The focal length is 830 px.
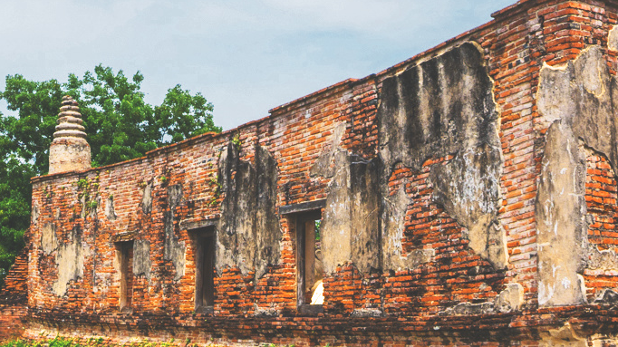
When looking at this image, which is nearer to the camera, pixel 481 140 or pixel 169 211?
pixel 481 140

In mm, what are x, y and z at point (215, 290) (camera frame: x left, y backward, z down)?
(1416, -12273, 1748)

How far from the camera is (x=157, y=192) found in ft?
45.8

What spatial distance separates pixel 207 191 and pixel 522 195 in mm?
5973

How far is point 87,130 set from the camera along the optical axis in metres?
27.1

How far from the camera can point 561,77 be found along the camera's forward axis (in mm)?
7911

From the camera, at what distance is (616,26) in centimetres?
826

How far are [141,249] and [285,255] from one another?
396 centimetres

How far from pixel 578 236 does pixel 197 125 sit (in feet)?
71.4

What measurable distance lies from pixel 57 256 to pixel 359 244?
28.4ft

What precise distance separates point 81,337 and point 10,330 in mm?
4349

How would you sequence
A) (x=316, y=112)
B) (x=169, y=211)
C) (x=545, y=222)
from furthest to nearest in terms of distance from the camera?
1. (x=169, y=211)
2. (x=316, y=112)
3. (x=545, y=222)

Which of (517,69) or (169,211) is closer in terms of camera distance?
(517,69)

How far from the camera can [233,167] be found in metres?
12.3

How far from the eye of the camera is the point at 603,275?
7.59m

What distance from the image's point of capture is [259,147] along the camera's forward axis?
11.8 meters

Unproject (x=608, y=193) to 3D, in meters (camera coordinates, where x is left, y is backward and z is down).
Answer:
(-2.70, -7.79, 0.18)

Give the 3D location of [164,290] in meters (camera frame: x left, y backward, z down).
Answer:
(2.40, -13.51, 1.94)

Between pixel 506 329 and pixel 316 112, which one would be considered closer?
pixel 506 329

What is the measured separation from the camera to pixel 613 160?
7.92m

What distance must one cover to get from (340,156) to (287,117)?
4.27 ft

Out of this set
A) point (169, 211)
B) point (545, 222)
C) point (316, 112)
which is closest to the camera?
point (545, 222)

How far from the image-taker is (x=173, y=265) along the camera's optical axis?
13338mm
